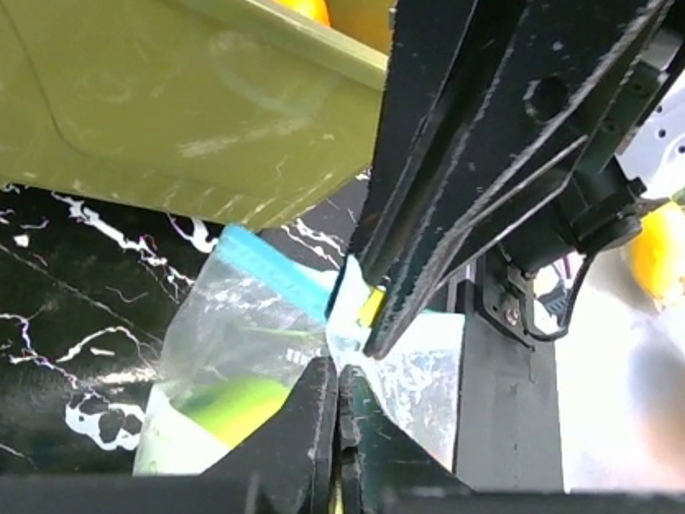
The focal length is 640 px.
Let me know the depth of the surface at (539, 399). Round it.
53 cm.
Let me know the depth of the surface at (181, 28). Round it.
22 cm.
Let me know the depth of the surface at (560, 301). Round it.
64 cm.
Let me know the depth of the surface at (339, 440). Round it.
10 cm.
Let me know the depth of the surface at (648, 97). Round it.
15 cm.
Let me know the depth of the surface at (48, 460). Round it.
26 cm.
